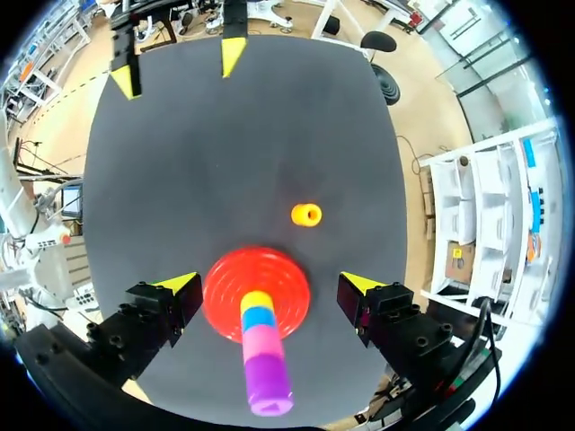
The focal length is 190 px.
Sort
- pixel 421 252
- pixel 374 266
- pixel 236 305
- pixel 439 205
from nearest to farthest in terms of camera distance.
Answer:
1. pixel 236 305
2. pixel 374 266
3. pixel 439 205
4. pixel 421 252

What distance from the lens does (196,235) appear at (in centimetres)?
27.1

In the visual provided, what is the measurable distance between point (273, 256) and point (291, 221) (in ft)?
0.200

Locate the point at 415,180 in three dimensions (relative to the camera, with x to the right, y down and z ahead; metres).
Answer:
(1.050, -0.226, 1.149)

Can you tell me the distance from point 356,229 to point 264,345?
0.775ft

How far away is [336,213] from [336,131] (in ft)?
0.477

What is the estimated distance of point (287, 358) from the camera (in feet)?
0.917

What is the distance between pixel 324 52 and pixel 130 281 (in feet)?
2.009

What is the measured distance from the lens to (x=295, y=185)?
294 millimetres

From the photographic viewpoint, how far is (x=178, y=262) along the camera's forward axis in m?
0.265

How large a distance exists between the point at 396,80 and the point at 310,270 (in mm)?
1903

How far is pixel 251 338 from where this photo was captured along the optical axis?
15.4 centimetres

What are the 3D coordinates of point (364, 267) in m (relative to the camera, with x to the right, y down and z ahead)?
(0.156, 0.102, 0.304)

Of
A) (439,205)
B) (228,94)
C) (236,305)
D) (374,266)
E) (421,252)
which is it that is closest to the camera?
(236,305)

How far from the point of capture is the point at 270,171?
0.952ft

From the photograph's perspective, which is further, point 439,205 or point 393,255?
point 439,205

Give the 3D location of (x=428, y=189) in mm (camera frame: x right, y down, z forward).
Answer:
(1166, -161, 1120)

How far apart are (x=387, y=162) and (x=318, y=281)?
257 millimetres

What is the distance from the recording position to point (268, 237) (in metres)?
0.285

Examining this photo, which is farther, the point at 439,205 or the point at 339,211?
the point at 439,205

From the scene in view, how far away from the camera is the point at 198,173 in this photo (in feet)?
0.904

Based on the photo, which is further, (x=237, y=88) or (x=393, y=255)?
(x=393, y=255)

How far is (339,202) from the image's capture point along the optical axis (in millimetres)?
302
